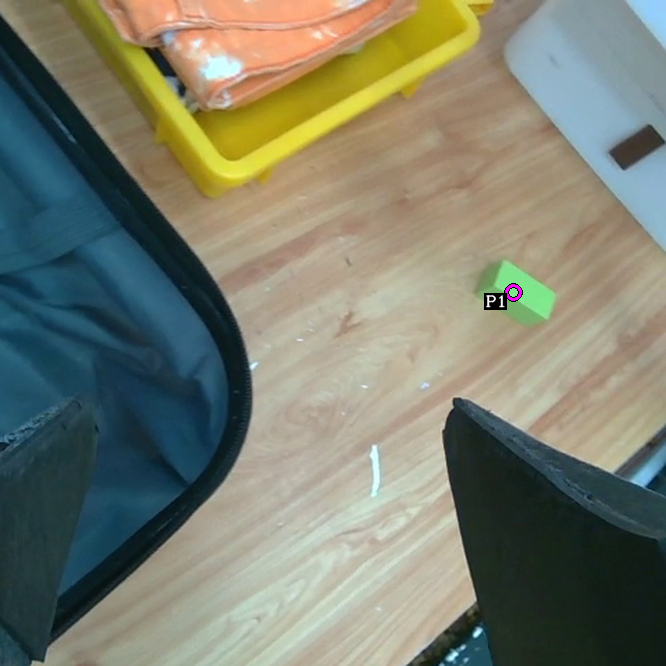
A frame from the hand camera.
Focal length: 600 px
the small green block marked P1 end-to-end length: 5.8 centimetres
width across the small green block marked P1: 3.3 centimetres
